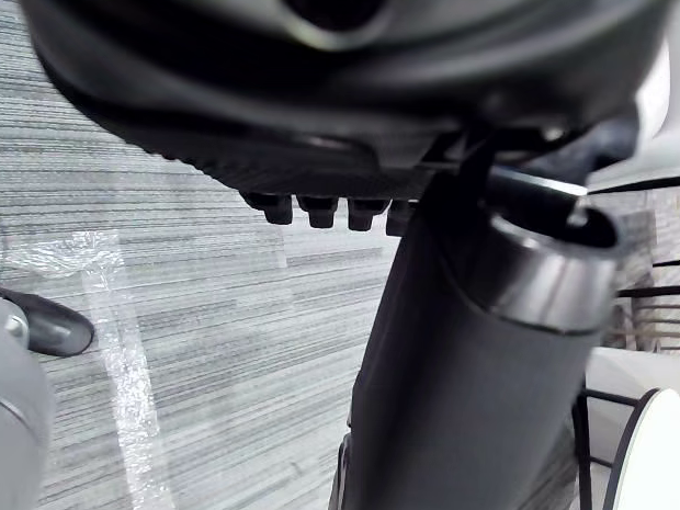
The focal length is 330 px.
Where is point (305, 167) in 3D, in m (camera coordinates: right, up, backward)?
(-0.007, 0.017, -0.064)

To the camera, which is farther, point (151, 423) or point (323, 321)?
point (323, 321)

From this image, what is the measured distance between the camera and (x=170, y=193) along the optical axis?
1.948 feet

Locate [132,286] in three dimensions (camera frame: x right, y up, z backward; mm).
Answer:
(-346, -54, -559)

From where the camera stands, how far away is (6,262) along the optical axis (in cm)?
48.2

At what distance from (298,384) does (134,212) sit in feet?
1.522

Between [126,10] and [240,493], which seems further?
[240,493]

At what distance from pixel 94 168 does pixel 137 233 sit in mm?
115

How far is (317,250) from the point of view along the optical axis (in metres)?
0.752

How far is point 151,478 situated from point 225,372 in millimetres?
207

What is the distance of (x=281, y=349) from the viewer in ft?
2.288

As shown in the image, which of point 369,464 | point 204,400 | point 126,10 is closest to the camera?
point 126,10

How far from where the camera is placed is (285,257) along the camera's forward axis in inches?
27.92

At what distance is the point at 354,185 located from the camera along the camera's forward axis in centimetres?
7.3

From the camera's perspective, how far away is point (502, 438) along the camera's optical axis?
0.172 feet

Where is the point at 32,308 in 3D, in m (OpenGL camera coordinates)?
(-0.407, -0.072, -0.444)

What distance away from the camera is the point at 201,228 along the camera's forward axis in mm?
618

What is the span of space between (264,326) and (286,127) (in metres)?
0.665

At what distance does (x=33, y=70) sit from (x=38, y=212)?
0.210 meters

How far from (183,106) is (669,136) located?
1150 mm

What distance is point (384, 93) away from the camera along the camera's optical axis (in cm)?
4.8

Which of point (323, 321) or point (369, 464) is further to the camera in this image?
point (323, 321)

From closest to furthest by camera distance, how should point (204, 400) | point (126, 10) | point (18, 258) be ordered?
point (126, 10), point (18, 258), point (204, 400)
